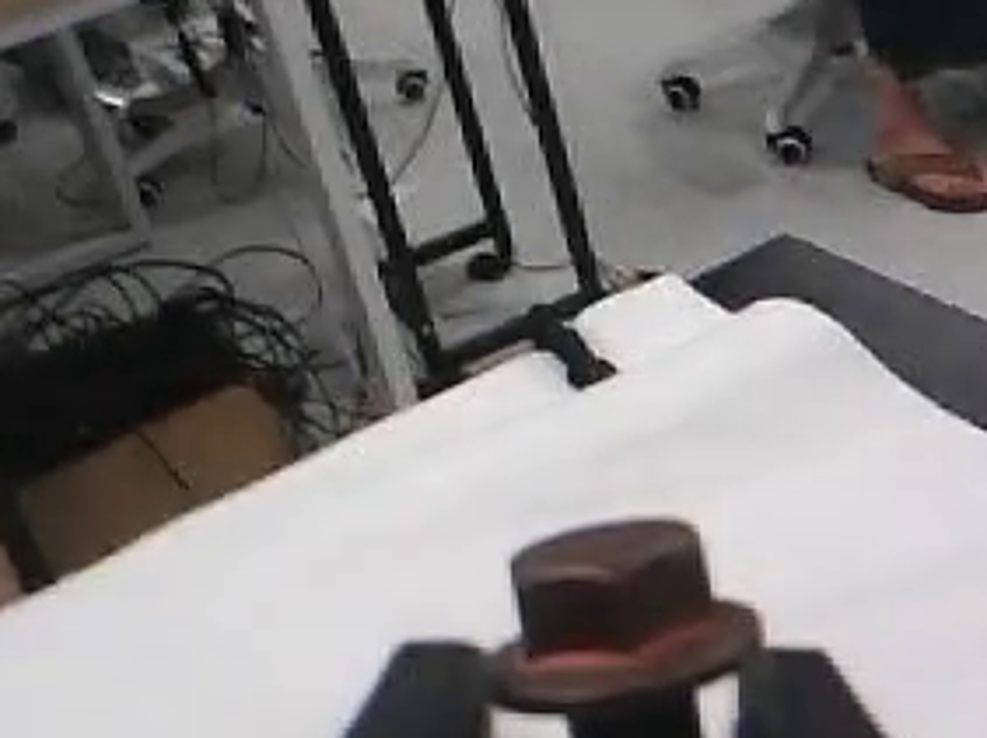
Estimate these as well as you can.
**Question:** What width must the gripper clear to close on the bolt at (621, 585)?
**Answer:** 1.3 cm wide.

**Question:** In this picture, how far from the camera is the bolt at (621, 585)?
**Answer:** 11.3 cm.

